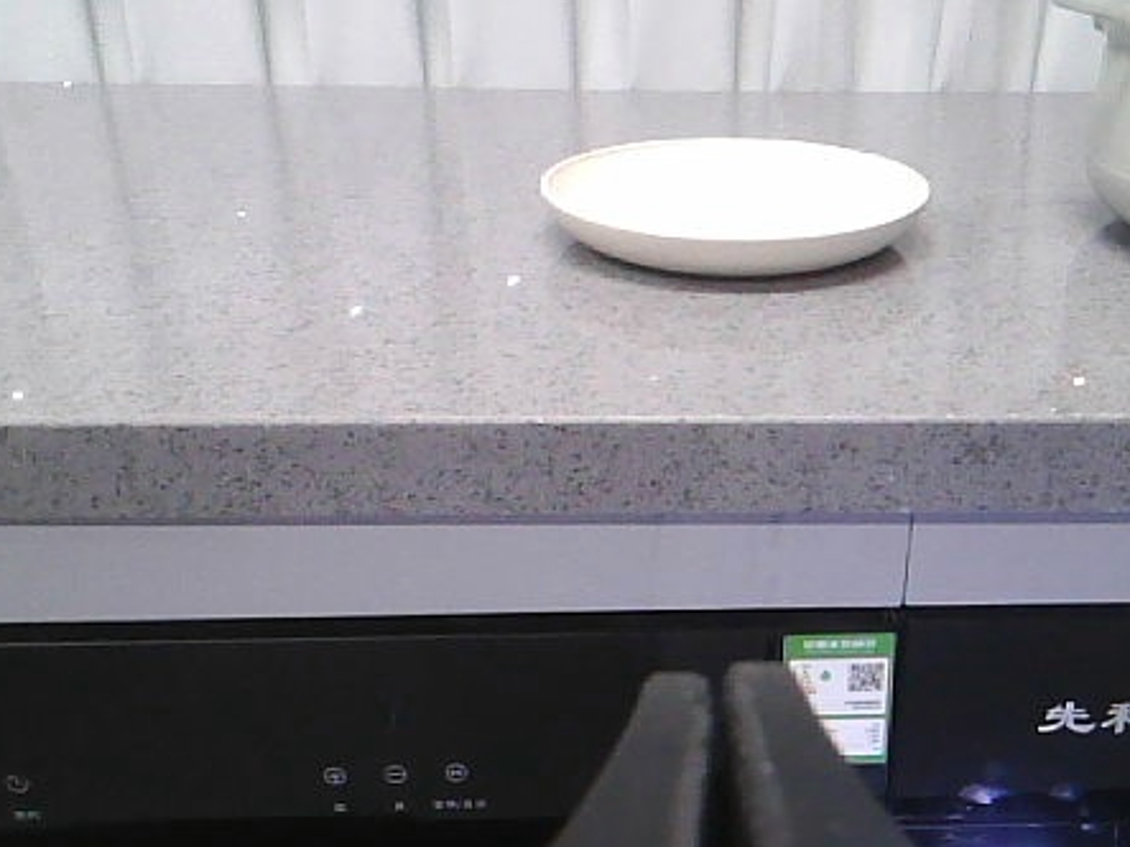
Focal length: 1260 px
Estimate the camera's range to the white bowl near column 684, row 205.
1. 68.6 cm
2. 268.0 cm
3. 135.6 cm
1
